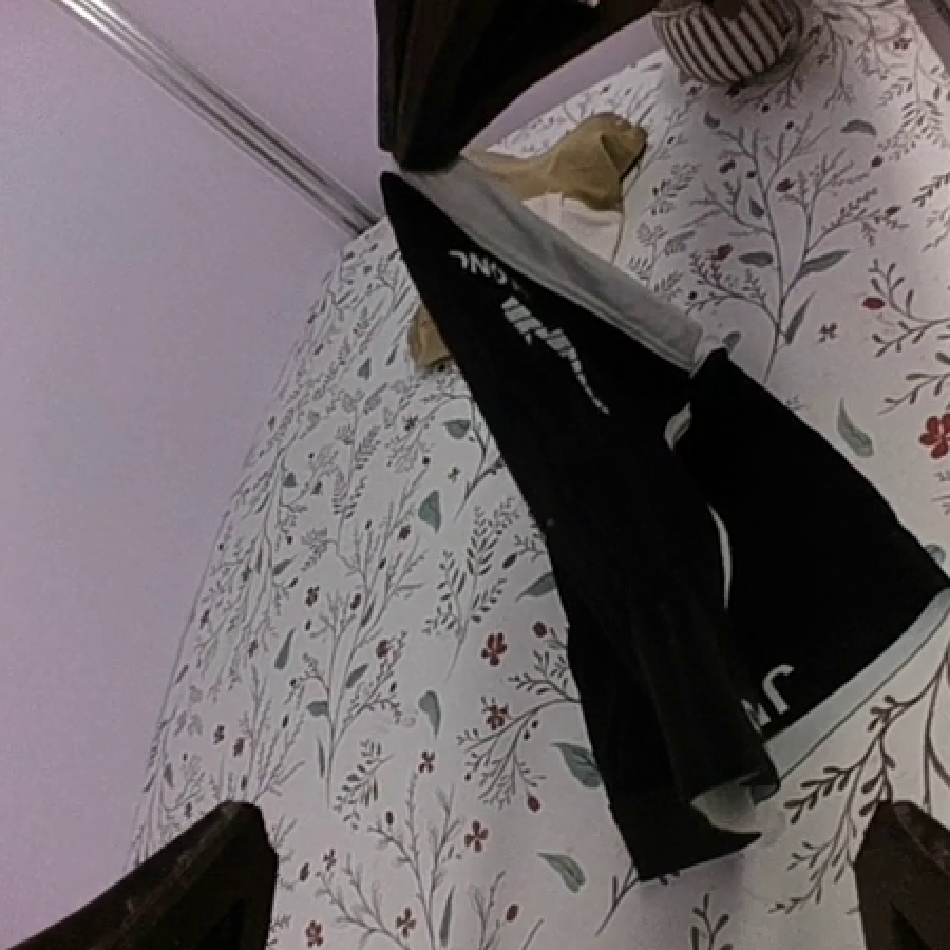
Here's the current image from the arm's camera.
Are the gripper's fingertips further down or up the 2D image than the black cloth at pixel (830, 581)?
down

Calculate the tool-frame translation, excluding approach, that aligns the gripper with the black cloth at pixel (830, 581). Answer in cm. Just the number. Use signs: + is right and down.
(9.6, 5.1)

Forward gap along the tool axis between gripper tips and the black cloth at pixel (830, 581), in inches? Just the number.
5.8

